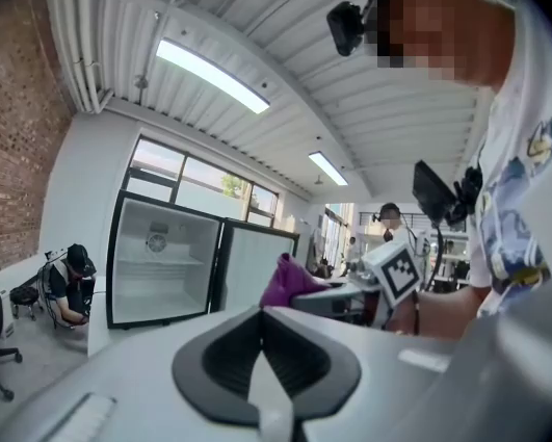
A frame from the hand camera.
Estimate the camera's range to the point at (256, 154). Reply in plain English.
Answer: It's about 2.92 metres away.
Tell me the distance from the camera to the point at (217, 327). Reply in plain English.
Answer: Around 0.07 metres.
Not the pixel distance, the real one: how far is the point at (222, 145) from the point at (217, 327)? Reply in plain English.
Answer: They're about 3.07 metres apart.
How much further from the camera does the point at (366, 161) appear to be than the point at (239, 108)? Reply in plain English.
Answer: About 0.69 metres.
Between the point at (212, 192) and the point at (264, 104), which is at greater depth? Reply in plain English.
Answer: That would be the point at (212, 192).
